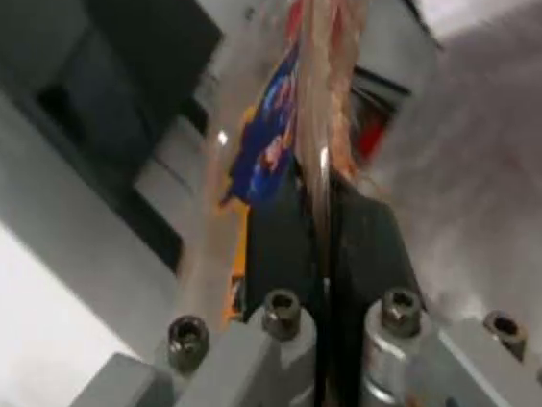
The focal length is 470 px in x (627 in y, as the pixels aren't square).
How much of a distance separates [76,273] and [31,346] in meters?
0.138

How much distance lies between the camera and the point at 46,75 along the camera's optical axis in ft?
2.502

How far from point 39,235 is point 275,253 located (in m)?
0.834

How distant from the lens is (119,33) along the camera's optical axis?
1019mm

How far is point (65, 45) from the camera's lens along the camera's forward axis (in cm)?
84.4

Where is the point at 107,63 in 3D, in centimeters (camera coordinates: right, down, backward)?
(-32.5, -20.9, -92.3)

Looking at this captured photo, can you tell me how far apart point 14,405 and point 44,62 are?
511 millimetres

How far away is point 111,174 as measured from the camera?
2.543 feet

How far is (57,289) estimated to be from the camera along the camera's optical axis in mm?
816

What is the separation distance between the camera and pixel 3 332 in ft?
2.813

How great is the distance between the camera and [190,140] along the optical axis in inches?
53.89

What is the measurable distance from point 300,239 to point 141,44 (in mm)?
1046

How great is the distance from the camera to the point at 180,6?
4.458 ft

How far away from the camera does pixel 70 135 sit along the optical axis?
0.738 m

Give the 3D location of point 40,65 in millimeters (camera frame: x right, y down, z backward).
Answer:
(-378, -170, -763)

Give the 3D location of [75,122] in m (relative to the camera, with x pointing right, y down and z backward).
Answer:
(-0.320, -0.100, -0.763)

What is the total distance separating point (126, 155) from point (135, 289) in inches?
8.57

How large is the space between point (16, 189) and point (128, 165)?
21.1 cm
